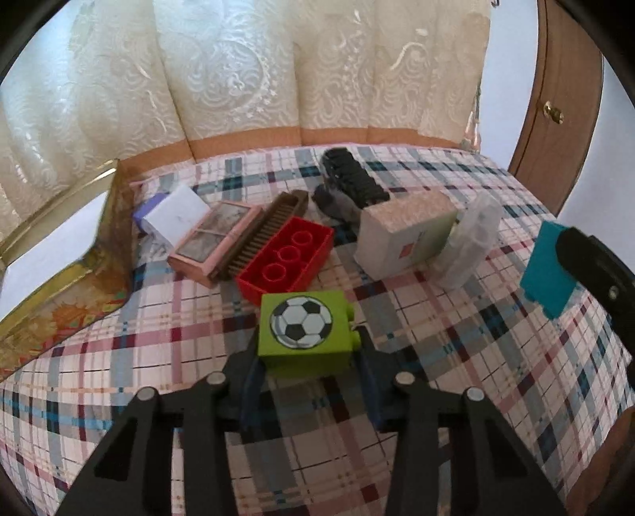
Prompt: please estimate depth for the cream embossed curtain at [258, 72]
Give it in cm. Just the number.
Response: 20.3

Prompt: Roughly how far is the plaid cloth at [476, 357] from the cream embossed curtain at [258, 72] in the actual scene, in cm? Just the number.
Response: 33.8

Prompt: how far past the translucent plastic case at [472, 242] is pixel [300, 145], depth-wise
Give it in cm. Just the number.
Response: 18.7

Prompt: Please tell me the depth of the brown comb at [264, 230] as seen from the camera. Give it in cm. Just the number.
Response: 17.2

